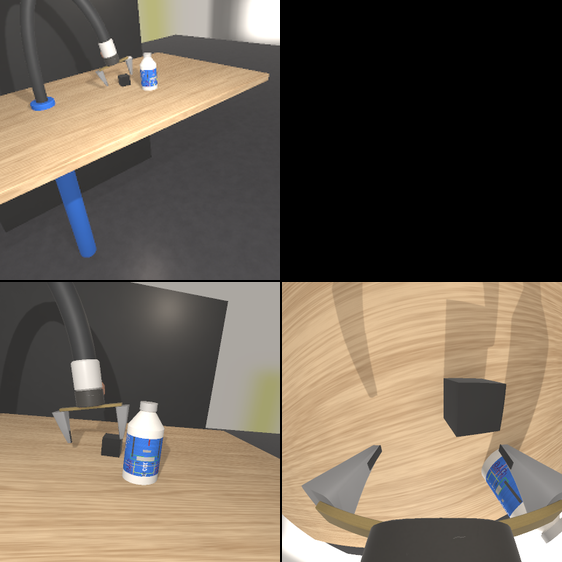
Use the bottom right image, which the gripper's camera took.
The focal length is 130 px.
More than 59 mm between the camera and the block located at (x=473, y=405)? Yes.
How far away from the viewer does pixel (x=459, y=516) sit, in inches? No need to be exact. It's about 9 in away.
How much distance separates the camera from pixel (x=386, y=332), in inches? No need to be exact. 4 in, roughly.
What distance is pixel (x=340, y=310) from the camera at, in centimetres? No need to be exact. It's about 8 cm away.
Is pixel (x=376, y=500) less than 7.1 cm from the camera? No.
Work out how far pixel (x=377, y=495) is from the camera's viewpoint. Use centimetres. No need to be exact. That's 17 cm.
